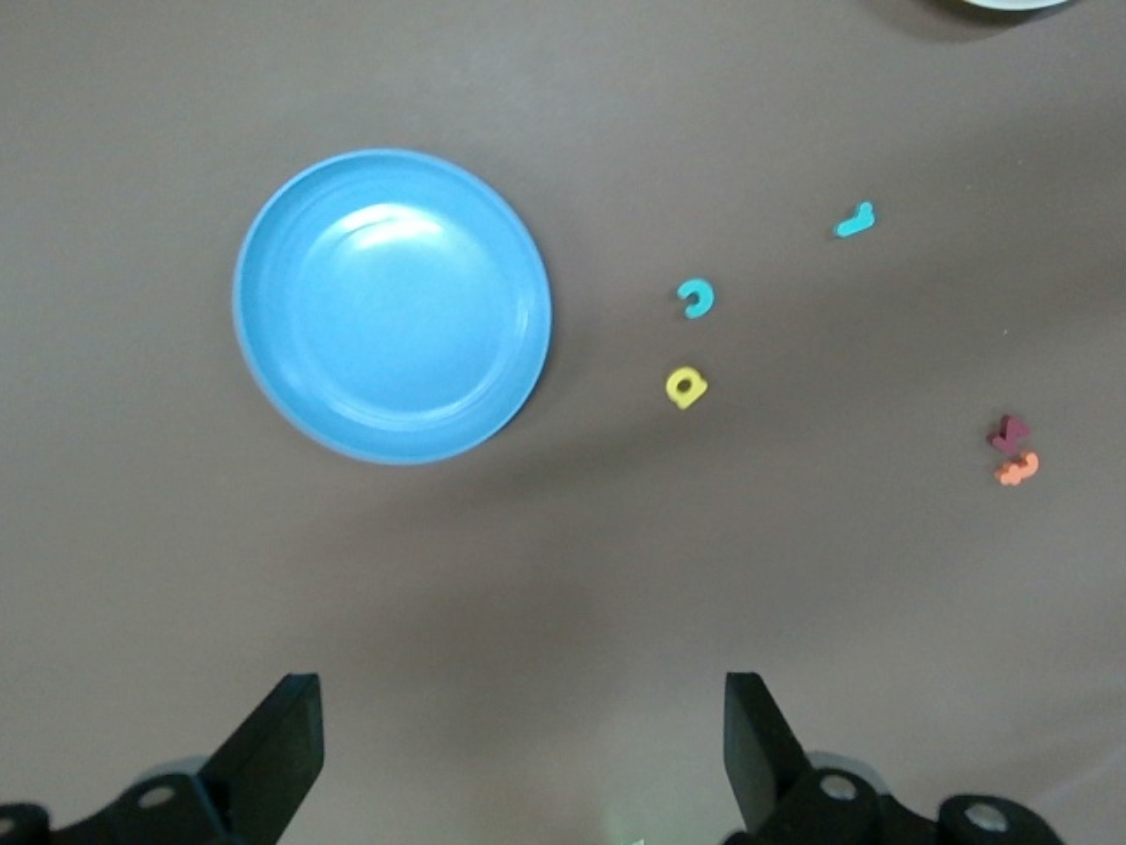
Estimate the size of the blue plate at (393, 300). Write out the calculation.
Real size ≈ 19.6 cm
Edge pixels: (234, 306), (549, 306)
Size in the image = 549 - 234 = 315 px
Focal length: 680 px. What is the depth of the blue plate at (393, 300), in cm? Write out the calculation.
Distance = focal length * real size / size in the image = 680 * 19.6 / 315 = 42.3 cm
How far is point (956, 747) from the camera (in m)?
0.597
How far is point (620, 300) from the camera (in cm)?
46.1
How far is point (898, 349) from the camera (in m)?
0.483
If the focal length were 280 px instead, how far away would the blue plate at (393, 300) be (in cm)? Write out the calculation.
Distance = focal length * real size / size in the image = 280 * 19.6 / 315 = 17.4 cm
